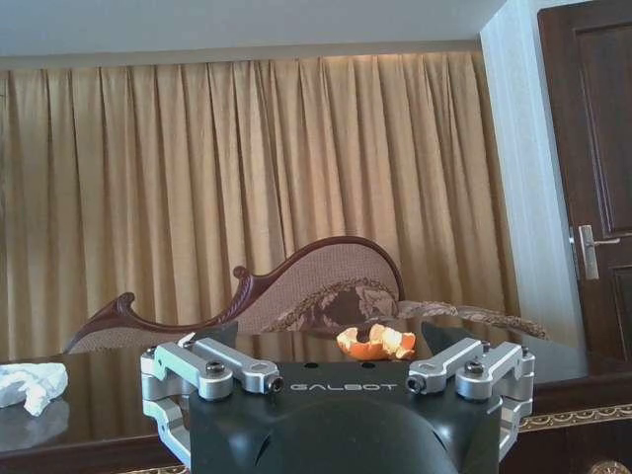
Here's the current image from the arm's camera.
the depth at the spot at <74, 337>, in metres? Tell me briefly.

Relative to the camera, the spot at <74, 337> sits at a depth of 1.807 metres.

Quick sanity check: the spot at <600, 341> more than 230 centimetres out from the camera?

no

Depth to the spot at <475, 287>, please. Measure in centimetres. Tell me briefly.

The range from the camera to the spot at <475, 287> is 257.5 centimetres.

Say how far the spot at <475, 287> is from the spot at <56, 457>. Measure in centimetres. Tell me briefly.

Going straight from the spot at <475, 287> to the spot at <56, 457> covers 261.8 centimetres.

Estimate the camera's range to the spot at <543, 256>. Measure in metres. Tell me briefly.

The distance between the lens and the spot at <543, 256> is 1.918 metres.

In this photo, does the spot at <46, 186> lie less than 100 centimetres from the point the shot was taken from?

no

